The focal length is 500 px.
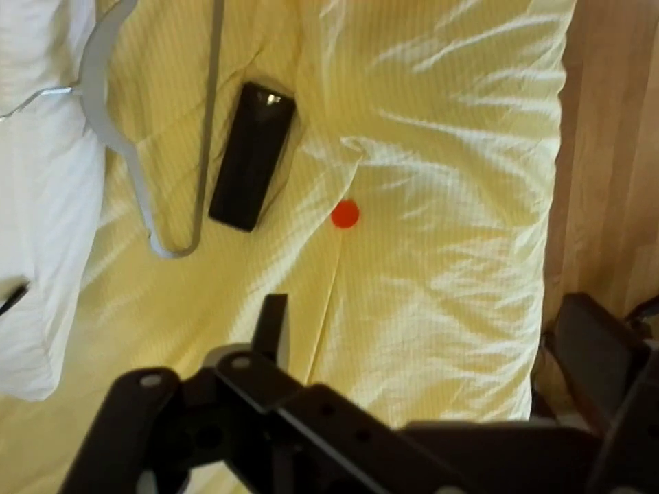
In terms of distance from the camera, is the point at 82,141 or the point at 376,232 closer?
the point at 82,141

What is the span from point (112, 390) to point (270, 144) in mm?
432

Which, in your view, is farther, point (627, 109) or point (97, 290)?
point (627, 109)

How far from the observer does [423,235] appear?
1.913 ft

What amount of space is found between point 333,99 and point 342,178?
9.2cm

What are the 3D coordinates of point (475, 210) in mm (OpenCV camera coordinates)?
(164, -41, 567)

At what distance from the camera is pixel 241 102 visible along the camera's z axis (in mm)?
499

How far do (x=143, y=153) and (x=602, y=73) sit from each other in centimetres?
125.8

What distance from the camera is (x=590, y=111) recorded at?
1374mm

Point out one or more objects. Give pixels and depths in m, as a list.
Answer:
- blanket (439, 274): 0.612 m
- red token (345, 214): 0.571 m
- phone (253, 157): 0.522 m

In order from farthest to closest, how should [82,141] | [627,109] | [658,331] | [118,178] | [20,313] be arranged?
[658,331] > [627,109] > [118,178] > [20,313] > [82,141]

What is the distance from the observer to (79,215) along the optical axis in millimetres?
484

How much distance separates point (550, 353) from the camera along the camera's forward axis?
1818mm

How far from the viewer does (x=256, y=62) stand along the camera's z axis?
483 millimetres

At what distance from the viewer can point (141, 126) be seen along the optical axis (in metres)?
0.512

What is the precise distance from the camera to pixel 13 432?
0.781 meters

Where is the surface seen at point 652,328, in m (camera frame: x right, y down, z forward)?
(1.180, 0.300, 1.835)

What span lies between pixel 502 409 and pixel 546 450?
0.752 m
